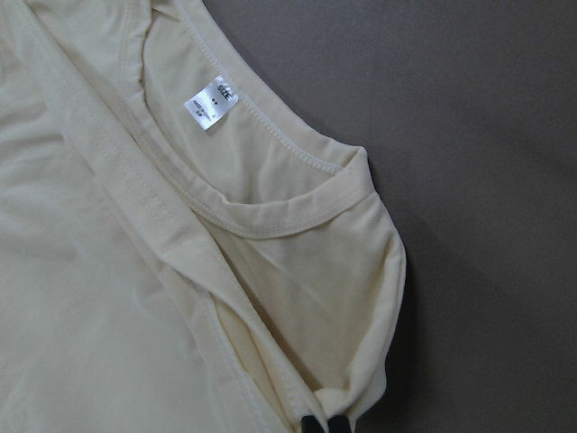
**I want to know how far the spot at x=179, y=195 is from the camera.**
~23.3cm

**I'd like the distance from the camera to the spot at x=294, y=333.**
~20.3cm

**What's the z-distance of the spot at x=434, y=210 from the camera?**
~18.7cm

